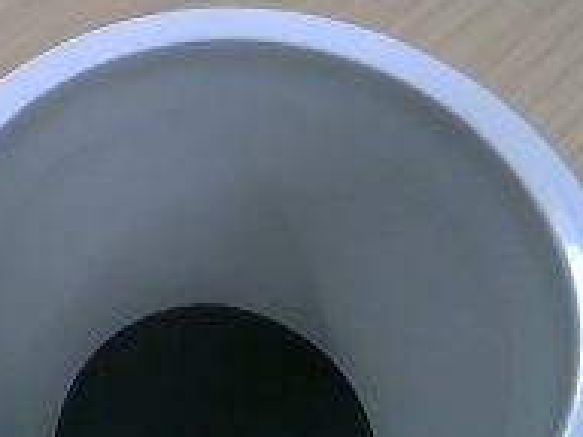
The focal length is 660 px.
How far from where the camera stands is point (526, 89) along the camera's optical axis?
9.63 inches

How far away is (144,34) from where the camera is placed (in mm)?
86

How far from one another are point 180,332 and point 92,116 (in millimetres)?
58

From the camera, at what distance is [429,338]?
103 millimetres

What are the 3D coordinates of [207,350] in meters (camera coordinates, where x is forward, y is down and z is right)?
(0.131, 0.026, -0.017)

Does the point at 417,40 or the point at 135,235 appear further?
the point at 417,40

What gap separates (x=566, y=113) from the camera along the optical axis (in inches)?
9.44

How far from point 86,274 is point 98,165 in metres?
0.023

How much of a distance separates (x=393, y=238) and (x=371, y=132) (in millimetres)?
17

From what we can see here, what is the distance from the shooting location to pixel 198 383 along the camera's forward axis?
0.126 meters

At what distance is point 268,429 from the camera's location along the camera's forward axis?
4.84 inches

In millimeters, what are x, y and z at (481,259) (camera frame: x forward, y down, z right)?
(93, 5, 24)

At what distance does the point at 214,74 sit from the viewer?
0.297ft

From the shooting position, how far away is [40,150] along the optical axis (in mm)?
85

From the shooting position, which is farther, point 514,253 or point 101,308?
point 101,308

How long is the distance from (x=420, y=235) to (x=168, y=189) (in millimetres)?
38

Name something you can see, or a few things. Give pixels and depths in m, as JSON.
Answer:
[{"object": "white cup", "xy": [259, 298], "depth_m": 0.132}]
